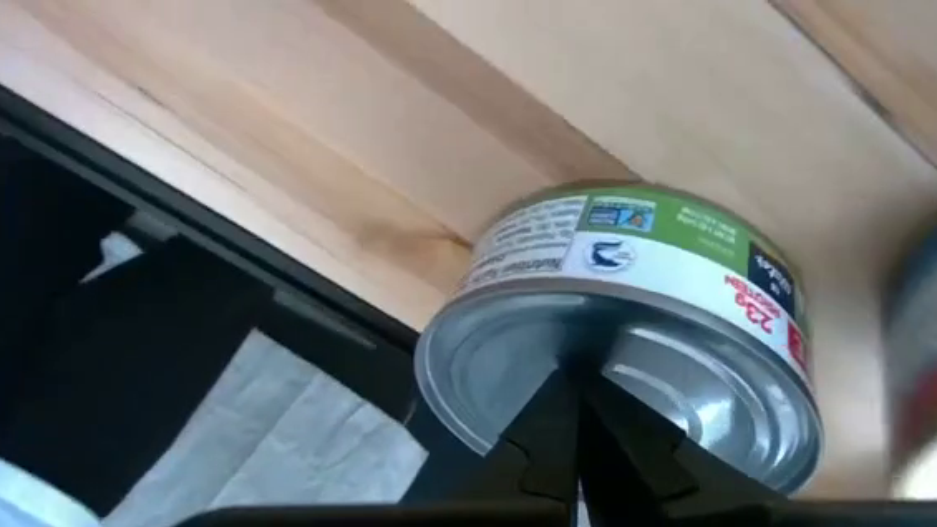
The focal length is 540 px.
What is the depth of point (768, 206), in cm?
10.7
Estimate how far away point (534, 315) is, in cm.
10.2
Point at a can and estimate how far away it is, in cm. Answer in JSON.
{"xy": [627, 280], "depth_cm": 9.4}
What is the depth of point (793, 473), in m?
0.112
